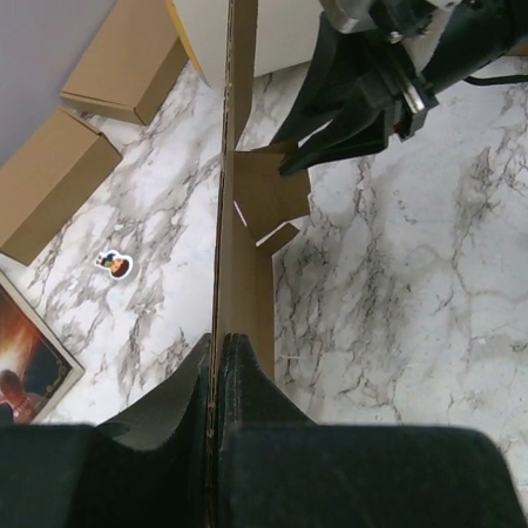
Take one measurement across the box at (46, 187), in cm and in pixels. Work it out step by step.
Physical size ≈ 10.2 cm
Opposite edges: (12, 157), (74, 213)
Size in pixels = √((74 − 12)² + (213 − 157)²) = 84 px
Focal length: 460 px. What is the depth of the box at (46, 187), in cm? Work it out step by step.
Distance = focal length × physical size ÷ size in pixels = 460 × 10.2 ÷ 84 = 55.9 cm
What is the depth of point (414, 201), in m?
0.46
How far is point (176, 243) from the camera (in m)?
0.52
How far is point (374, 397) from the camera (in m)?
0.41
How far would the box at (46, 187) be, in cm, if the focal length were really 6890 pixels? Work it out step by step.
Distance = focal length × physical size ÷ size in pixels = 6890 × 10.2 ÷ 84 = 836.6 cm
